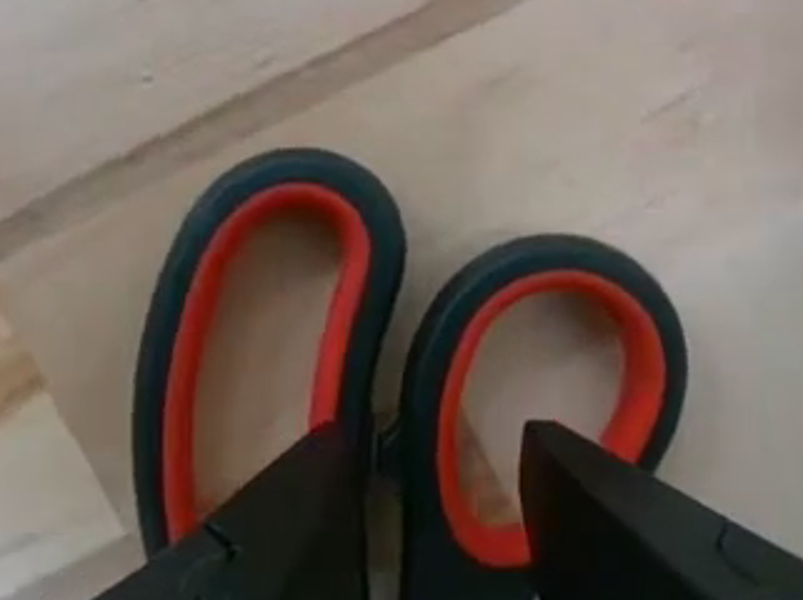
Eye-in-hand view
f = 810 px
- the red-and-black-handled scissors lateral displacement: 4 mm right.
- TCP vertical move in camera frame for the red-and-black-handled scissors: Down.
